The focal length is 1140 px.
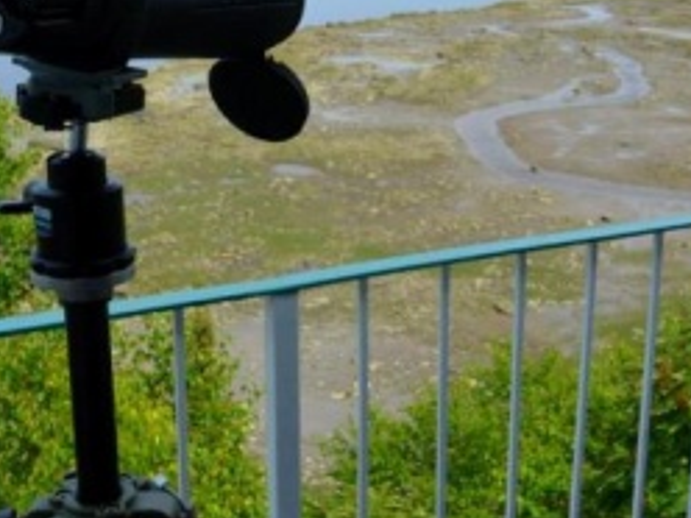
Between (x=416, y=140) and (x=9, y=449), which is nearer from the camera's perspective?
(x=9, y=449)

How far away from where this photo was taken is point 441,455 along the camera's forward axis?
175cm

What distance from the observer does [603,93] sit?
3311 cm

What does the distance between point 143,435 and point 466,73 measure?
27646 millimetres

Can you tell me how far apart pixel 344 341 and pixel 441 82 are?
18254mm

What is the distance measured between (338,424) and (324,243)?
661 cm

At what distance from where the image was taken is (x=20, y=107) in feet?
3.06

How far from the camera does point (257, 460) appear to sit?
1137 centimetres

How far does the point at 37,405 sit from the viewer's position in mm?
9200

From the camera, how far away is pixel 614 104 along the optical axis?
103 ft

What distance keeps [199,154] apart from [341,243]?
19.9 ft

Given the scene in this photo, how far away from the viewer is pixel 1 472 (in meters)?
9.77

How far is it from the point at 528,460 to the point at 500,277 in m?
9.01

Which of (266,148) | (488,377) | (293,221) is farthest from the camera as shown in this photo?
(266,148)

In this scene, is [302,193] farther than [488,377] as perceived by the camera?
Yes

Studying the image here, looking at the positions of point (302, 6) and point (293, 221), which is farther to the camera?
point (293, 221)

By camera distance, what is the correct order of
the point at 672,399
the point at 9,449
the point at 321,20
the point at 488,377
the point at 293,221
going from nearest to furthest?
the point at 672,399 → the point at 9,449 → the point at 488,377 → the point at 293,221 → the point at 321,20

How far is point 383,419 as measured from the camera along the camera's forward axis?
11.8 m

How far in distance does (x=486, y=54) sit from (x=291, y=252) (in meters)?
21.2

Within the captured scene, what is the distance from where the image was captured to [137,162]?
2381 centimetres

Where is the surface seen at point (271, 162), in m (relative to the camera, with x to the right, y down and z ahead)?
(-1.56, -2.08, 24.32)

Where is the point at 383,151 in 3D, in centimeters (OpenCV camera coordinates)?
(86, -242, 2530)

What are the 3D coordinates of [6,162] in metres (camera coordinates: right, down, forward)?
(-3.82, -1.11, 13.04)
